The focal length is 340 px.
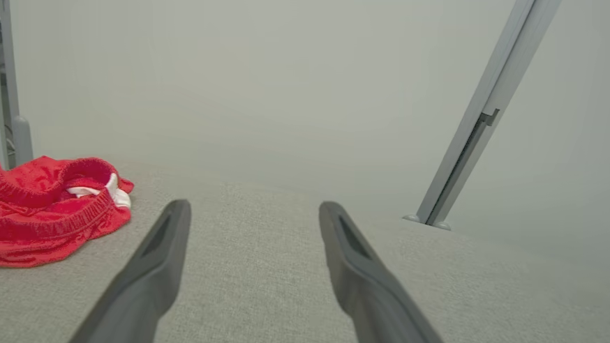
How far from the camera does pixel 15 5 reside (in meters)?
0.661

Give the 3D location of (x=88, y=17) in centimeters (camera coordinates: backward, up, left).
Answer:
(-66.6, 32.4, 44.8)

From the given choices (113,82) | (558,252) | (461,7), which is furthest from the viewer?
(558,252)

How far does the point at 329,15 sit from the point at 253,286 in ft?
1.773

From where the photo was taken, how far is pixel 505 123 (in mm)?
712

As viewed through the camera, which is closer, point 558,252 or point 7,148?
point 558,252

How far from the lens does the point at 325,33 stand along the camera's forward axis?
66.2cm

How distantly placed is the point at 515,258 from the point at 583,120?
15.87 inches

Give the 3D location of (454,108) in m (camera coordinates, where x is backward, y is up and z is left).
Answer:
(-0.704, 0.122, -0.287)

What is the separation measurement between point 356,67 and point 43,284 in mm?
612

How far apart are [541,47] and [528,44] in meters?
0.024

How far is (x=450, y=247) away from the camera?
440 millimetres

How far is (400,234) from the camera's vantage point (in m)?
0.442

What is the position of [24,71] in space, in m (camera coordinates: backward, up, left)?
(-0.716, 0.236, 0.650)

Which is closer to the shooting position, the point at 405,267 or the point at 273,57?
the point at 405,267

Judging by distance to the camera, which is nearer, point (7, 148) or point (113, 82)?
point (113, 82)

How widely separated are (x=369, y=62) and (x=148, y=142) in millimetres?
515

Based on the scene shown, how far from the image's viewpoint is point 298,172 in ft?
2.539

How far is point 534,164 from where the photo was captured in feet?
2.424

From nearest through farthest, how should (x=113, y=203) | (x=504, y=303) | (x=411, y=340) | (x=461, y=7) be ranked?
(x=411, y=340) → (x=113, y=203) → (x=504, y=303) → (x=461, y=7)

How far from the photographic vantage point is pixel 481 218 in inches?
31.22

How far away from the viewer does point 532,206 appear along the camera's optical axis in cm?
77.2

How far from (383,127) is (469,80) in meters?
0.174
